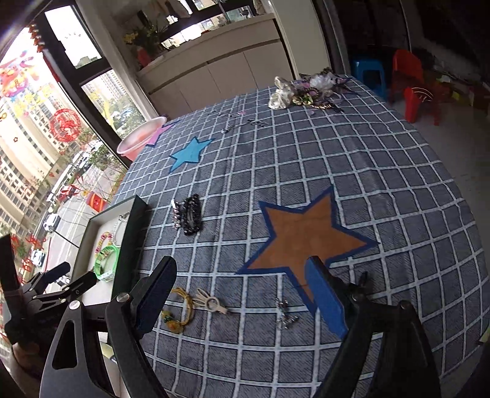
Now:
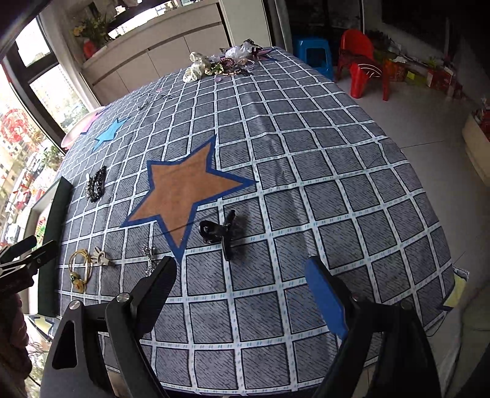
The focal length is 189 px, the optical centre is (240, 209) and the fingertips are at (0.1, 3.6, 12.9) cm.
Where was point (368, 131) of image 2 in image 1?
[451, 193]
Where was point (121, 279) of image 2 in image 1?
[240, 328]
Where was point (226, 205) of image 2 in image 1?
[356, 265]
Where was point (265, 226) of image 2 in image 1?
[386, 285]
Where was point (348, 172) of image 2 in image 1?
[440, 236]
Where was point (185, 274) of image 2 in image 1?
[319, 326]
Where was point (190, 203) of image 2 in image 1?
[322, 259]
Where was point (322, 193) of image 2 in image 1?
[423, 255]
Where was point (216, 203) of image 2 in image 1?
[347, 262]
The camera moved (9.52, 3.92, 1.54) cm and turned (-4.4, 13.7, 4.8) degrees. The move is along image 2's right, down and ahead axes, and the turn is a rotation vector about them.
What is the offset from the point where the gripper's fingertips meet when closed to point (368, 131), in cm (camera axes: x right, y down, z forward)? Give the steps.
Match in image 1: (451, 193)
Lens distortion: too large to triangulate
Depth by eye ≈ 18.4 cm
Right of the camera ≈ 16.4 cm
Down from the camera ≈ -9.8 cm
From the fingertips = (right, down, depth) - fingertips = (16.4, -9.8, 18.4) - (0.1, 3.6, 12.9) = (16.3, -13.4, 5.5) cm
Would closing now pinch that exact spot? no
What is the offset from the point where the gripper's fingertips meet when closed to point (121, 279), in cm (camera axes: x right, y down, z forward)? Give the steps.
Match in image 1: (240, 328)
Lens distortion: too large to triangulate
Depth by eye ≈ 16.1 cm
Right of the camera ≈ -12.6 cm
Down from the camera ≈ 7.5 cm
From the fingertips = (right, down, depth) - fingertips = (-12.6, 7.5, 16.1) - (0.1, 3.6, 12.9) = (-12.7, 3.9, 3.2) cm
Would closing now pinch that exact spot? no
